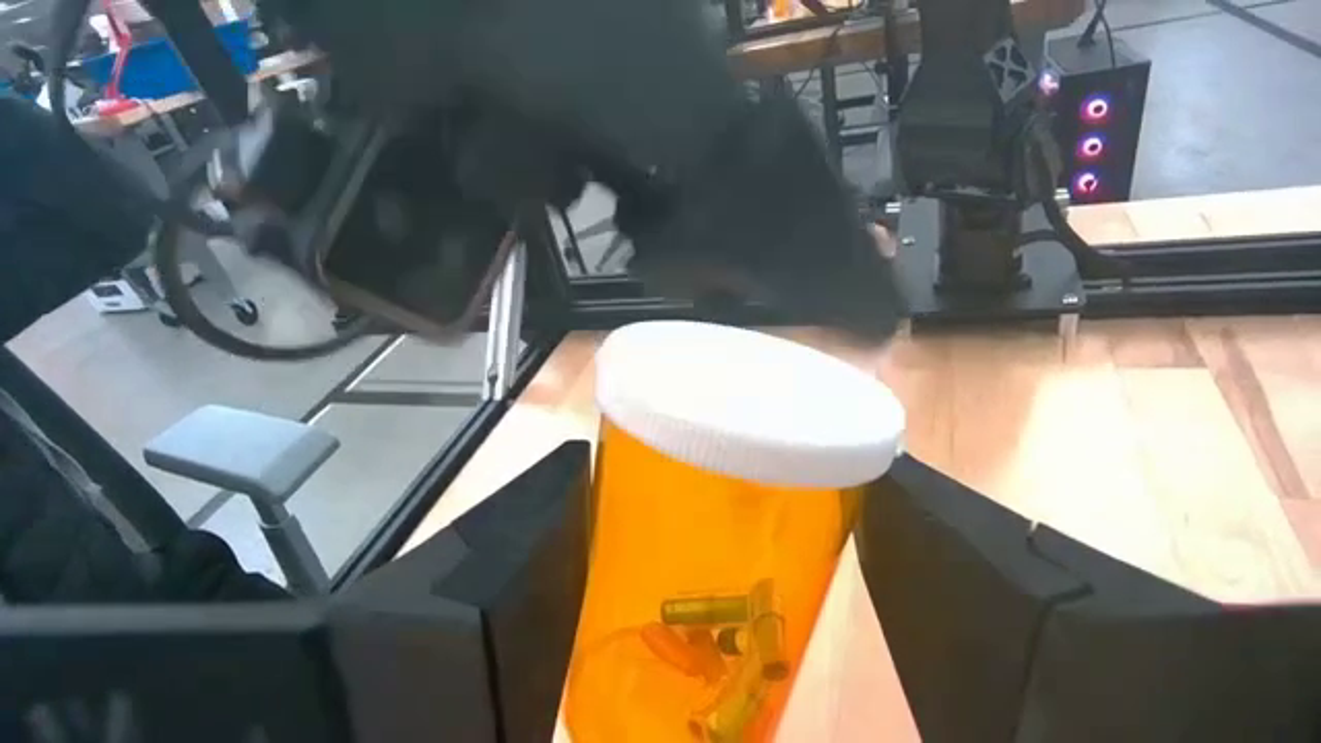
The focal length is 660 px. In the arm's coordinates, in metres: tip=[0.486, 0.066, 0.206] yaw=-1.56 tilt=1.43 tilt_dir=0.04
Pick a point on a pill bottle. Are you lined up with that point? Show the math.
Pill bottle: at (727, 541)
Spot straight below the gripper: (725, 481)
Gap right in the picture ≈ 0.000 m
Gap up in the picture ≈ -0.022 m
Picture right, in the arm's axes = (cos(yaw), sin(yaw)) = (cos(-1.56), sin(-1.56)) = (0.011, -1.000)
Picture up, in the arm's axes = (-sin(yaw), cos(yaw)) = (1.000, 0.011)
Move = gap right × picture right + gap up × picture up = 0.000 × (0.011, -1.000) + (-0.022) × (1.000, 0.011) = (-0.022, 0.000) m
Goal = tip + move = (0.486, 0.066) + (-0.022, 0.000) = (0.464, 0.066) m
Distance to move = √((-0.022)² + 0.000²) = 0.022 m
Lined up (within 0.02 m)? 0.022 ≥ 0.02, so no
